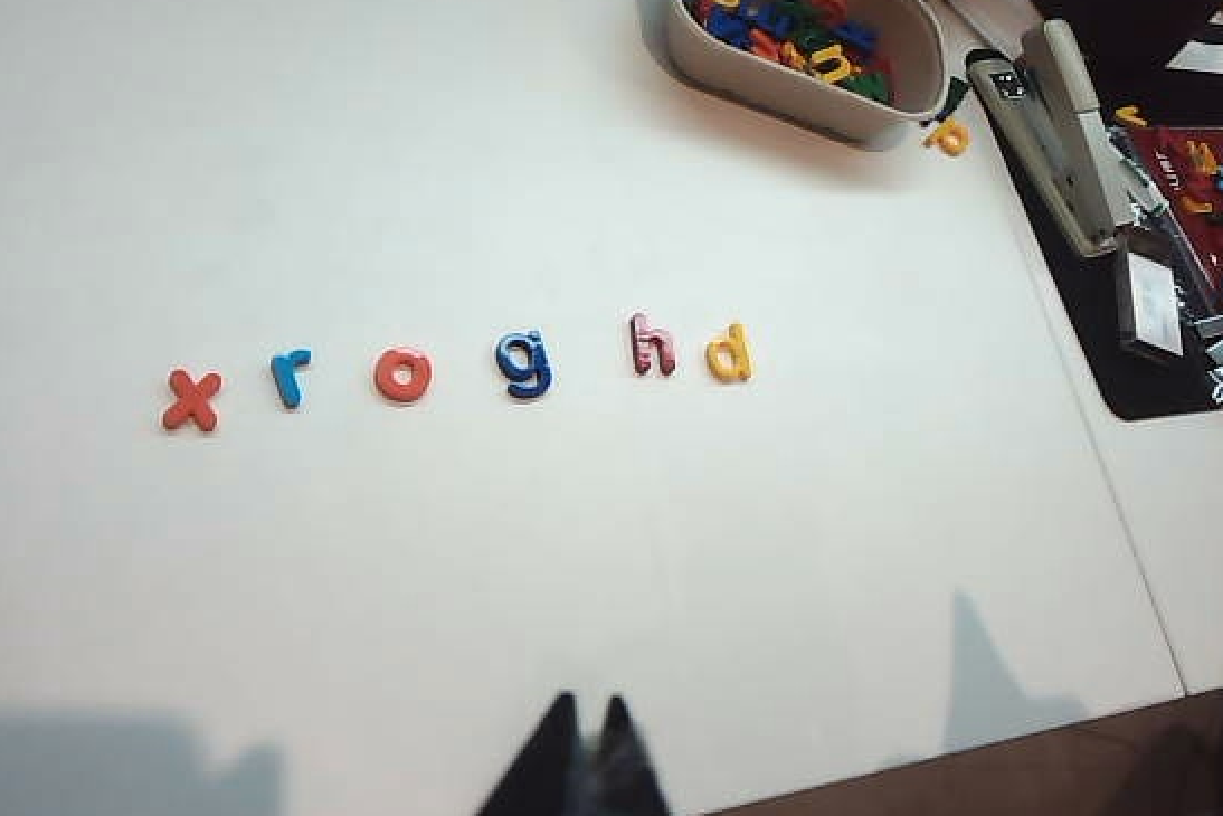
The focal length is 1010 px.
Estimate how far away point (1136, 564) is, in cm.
58.6
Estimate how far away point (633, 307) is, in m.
0.526
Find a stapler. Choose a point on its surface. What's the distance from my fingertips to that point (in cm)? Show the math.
Where the fingertips would meet: pixel (588, 734), depth ≈ 9.5 cm
Stapler: pixel (1043, 106), depth ≈ 70.8 cm
Ahead = object depth - fingertip depth = 70.8 - 9.5 = 61.3 cm
Right of the fingertips ≈ 25.6 cm
Down from the fingertips ≈ -19.2 cm
Distance = √(ahead² + right² + down²) = √(61.3² + 25.6² + (-19.2)²) = 69.1 cm
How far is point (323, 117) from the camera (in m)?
0.503
